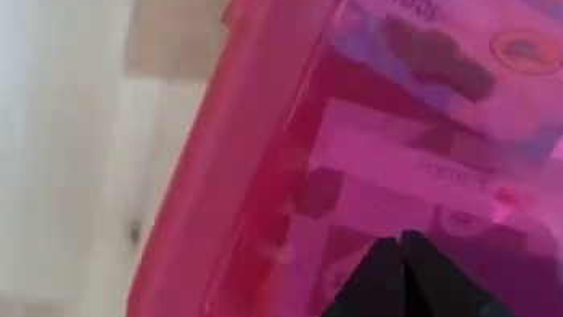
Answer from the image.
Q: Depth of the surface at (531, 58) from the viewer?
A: Approx. 0.127 m.
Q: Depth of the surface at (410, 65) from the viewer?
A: Approx. 0.130 m.
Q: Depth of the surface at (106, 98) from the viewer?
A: Approx. 0.137 m.
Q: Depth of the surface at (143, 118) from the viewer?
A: Approx. 0.136 m.
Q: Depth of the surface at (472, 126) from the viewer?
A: Approx. 0.129 m.
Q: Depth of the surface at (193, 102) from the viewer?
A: Approx. 0.135 m.
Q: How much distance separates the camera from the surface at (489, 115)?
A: Approx. 0.128 m.
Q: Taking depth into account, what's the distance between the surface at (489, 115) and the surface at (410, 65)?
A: Approx. 0.024 m.
